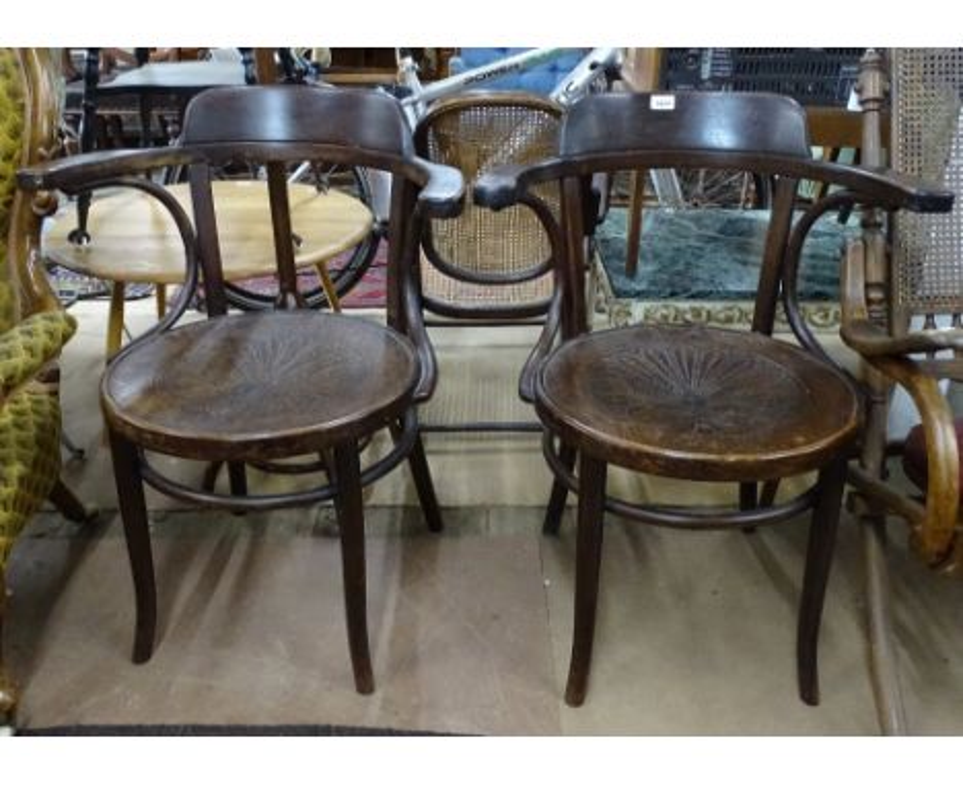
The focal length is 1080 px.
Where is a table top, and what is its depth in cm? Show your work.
Location: (241, 231)
Edge pixels: (44, 243), (369, 219)
Span in the image = √((369 − 44)² + (243 − 219)²) = 326 px
True span ≈ 61.2 cm
Distance from the camera = focal length × true span ÷ span in the image = 1080 × 61.2 ÷ 326 = 202.7 cm
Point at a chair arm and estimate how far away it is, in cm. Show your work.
Location: (824, 171)
Edge pixels: (482, 175), (951, 192)
Span in the image = √((951 − 482)² + (192 − 175)²) = 469 px
True span ≈ 58.2 cm
Distance from the camera = focal length × true span ÷ span in the image = 1080 × 58.2 ÷ 469 = 134.0 cm
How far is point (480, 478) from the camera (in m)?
1.93
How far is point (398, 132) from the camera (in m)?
1.50
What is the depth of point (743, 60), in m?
2.11
